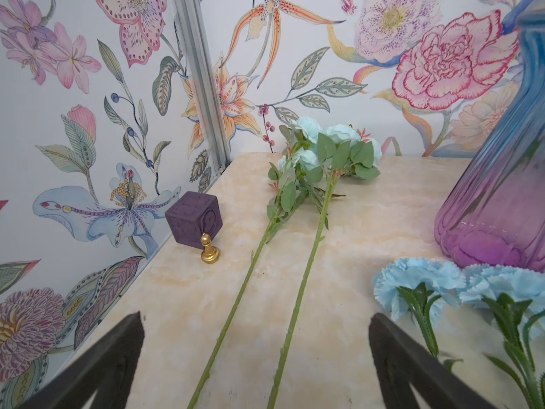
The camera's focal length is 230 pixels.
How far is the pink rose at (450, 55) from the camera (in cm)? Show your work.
Physical size ≈ 13.4 cm
Edges: (429, 30), (481, 94)
Size in pixels = √((481 - 429)² + (94 - 30)²) = 82 px
Depth = focal length · physical size / size in pixels = 230 · 13.4 / 82 = 37.6 cm
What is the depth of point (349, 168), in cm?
38.3
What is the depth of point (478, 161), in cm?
22.7
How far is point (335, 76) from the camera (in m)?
0.44
